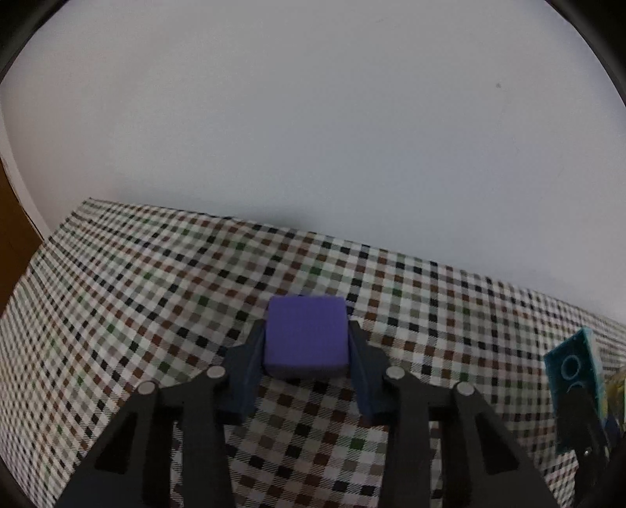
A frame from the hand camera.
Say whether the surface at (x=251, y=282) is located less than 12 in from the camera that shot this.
yep
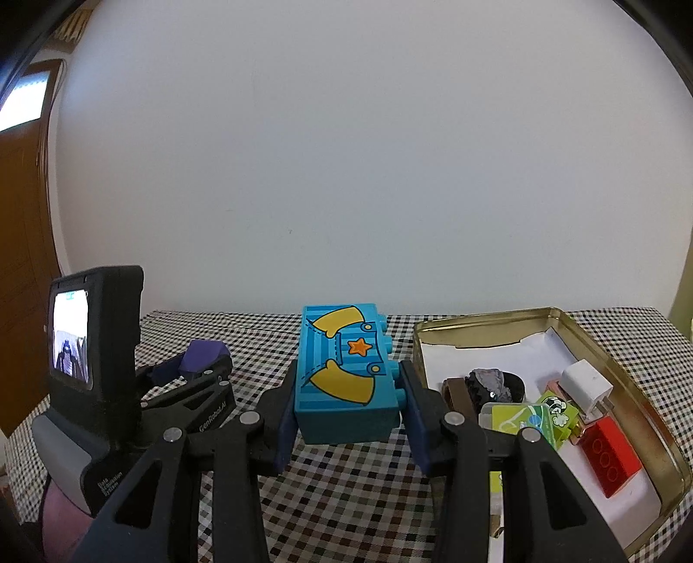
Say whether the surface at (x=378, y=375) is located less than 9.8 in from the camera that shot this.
yep
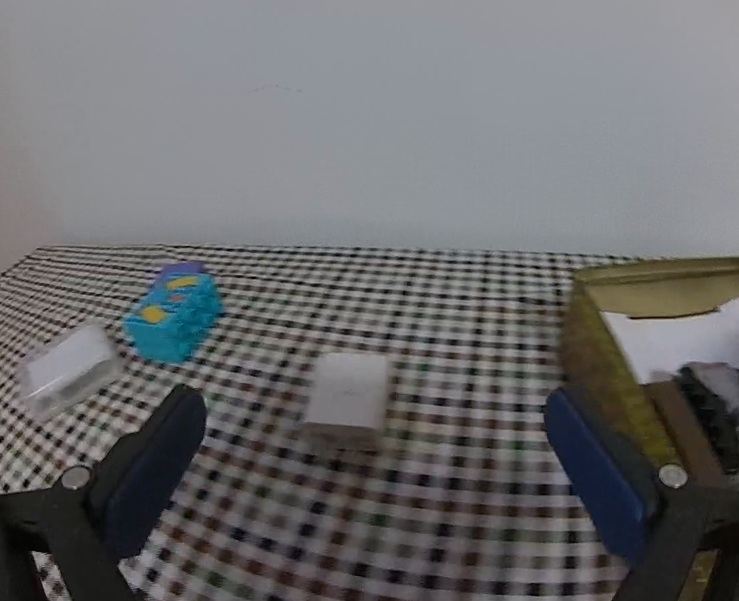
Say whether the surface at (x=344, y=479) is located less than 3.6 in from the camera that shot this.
nope
